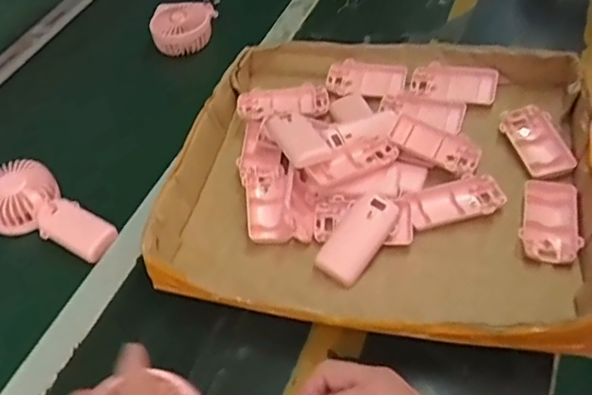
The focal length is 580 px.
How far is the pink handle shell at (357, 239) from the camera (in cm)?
56.4
